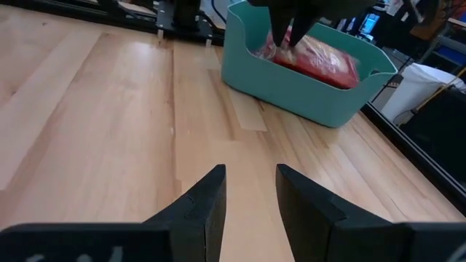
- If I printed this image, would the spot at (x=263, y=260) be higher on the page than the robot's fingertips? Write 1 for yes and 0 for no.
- 0.
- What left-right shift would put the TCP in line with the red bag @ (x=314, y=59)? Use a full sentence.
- For the fingers to line up with the red bag, the hand should shift 11.7 cm to the right.
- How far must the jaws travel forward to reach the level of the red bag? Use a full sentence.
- Ignoring sideways offset, the red bag is ahead of the fingertips along the tool axis by 28.0 cm.
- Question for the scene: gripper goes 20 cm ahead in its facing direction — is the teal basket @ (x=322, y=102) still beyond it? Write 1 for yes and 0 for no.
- 1
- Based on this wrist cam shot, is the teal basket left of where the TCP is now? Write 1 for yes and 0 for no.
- 0
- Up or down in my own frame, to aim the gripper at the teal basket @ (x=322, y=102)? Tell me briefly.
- Go down.
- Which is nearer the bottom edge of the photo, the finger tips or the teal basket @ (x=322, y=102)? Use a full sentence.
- The finger tips are nearer the bottom of the photo than the teal basket @ (x=322, y=102).
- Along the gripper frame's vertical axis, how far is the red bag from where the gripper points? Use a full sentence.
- The vertical component of the red bag's offset from the gripper axis, in the wrist image, is 3.4 cm up.
